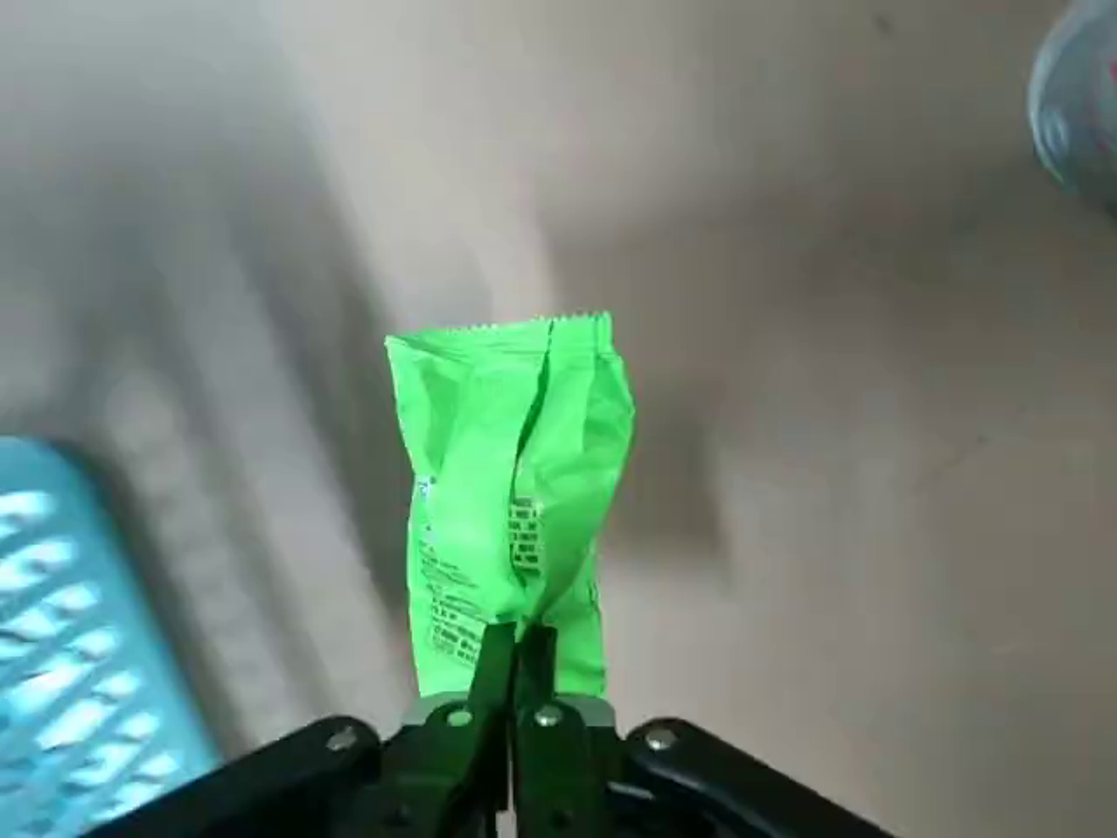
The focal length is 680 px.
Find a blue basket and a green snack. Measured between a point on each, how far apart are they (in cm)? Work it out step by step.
Blue basket: at (102, 732), depth: about 23.6 cm
Green snack: at (513, 411), depth: about 14.2 cm
Difference in the image plane: about 18.8 cm
Depth difference = 23.6 - 14.2 = 9.4 cm
Total distance = sqrt(difference in the image plane^2 + depth difference^2) = sqrt(18.8^2 + 9.4^2) = 21.0 cm
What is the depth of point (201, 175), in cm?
22.2
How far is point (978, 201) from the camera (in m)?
0.18
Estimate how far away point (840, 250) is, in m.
0.19
